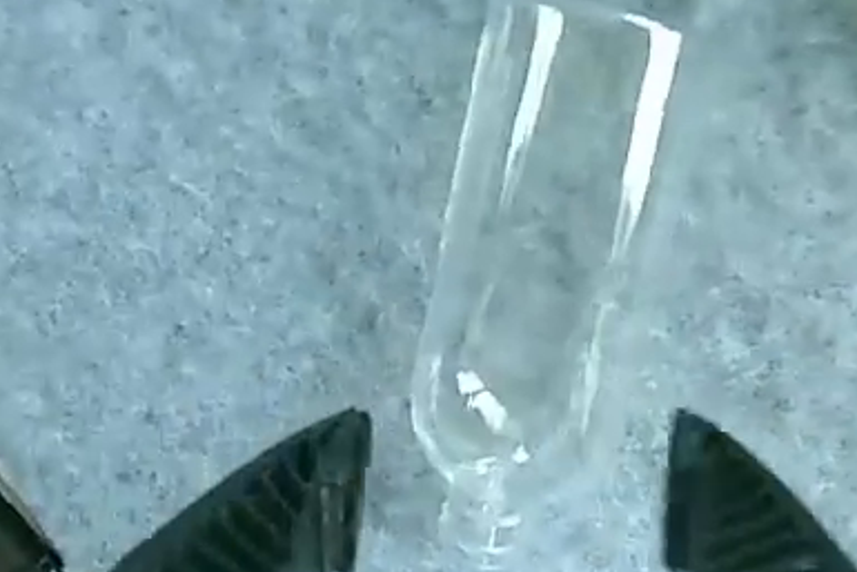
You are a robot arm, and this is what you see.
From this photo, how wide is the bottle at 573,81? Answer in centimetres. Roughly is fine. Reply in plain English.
To grasp the bottle at 573,81, the gripper must open about 4 cm.

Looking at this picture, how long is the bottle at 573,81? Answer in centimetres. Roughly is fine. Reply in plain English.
The estimated length of the bottle at 573,81 is 12 cm.

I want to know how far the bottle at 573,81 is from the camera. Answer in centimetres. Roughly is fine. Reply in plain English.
Measured from the camera, the bottle at 573,81 is 20 cm away.

